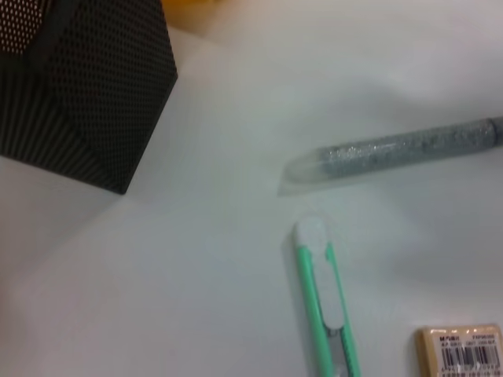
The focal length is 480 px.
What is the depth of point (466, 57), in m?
0.251
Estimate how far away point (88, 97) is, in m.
0.161
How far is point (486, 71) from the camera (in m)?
0.248
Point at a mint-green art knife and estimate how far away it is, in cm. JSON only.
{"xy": [320, 280], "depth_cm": 21.0}
